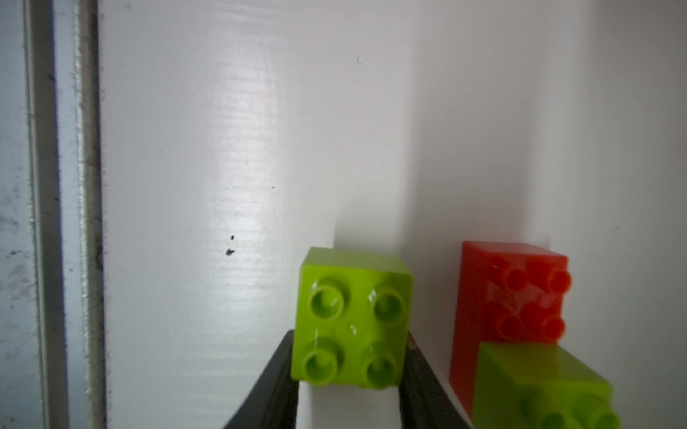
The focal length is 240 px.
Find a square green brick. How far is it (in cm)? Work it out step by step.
Pixel: (356, 286)
Endpoints: (297, 314), (407, 325)
Size in the image = √((407 − 297)² + (325 − 314)²) = 111 px
Actual size ≈ 3.1 cm
Depth = focal length × actual size ÷ size in the image = 240 × 3.1 ÷ 111 = 6.7 cm
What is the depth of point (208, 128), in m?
0.094
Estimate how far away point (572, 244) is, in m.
0.109
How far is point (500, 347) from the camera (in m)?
0.083
